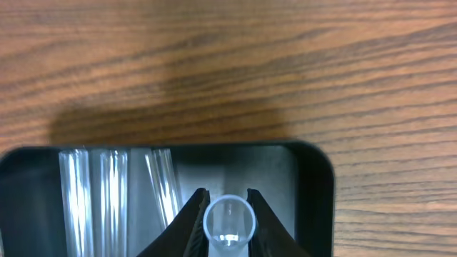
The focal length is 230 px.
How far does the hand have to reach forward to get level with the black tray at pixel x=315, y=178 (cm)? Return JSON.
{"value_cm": 4.4}
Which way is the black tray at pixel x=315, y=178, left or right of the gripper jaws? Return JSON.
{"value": "right"}
